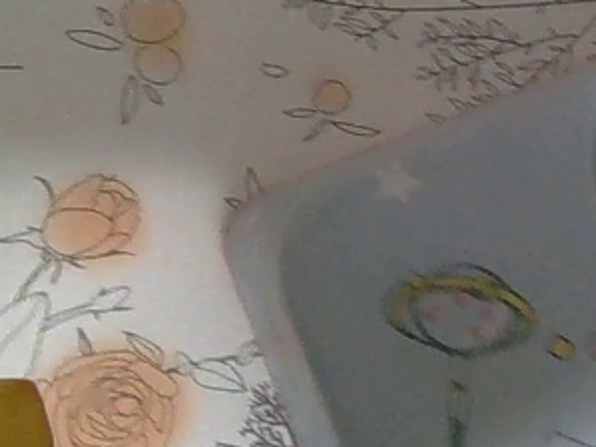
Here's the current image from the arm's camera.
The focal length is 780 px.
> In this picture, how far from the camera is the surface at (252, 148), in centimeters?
17.8cm
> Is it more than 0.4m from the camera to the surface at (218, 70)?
No
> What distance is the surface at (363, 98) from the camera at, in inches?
7.2in
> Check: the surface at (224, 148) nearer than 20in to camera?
Yes
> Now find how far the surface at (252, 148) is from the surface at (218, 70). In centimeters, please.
1.9cm
